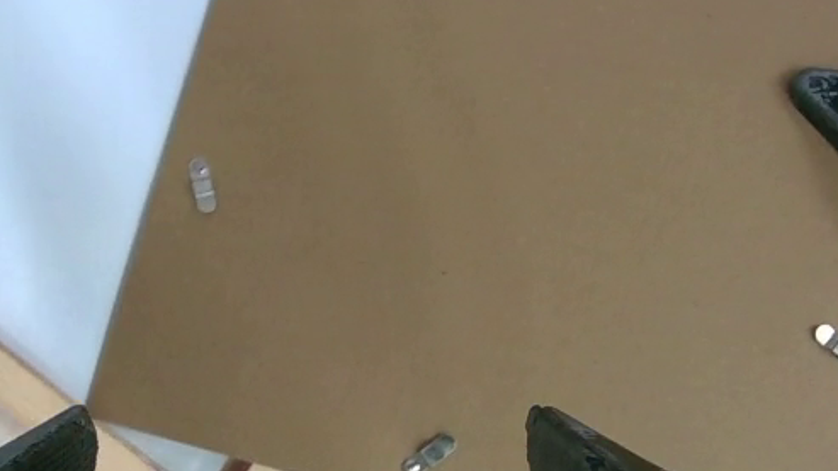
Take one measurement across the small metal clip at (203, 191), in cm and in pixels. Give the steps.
True span ≈ 2.4 cm
Edge pixels: (195, 157), (209, 213)
Span in pixels = √((209 − 195)² + (213 − 157)²) = 58 px
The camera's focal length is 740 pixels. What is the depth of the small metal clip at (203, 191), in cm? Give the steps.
Distance from the camera = focal length × true span ÷ span in pixels = 740 × 2.4 ÷ 58 = 30.6 cm
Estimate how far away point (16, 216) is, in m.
0.275
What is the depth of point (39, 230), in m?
0.280
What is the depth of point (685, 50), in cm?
30.2
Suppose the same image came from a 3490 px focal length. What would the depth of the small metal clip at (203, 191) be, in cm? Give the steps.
Distance from the camera = focal length × true span ÷ span in pixels = 3490 × 2.4 ÷ 58 = 144.4 cm
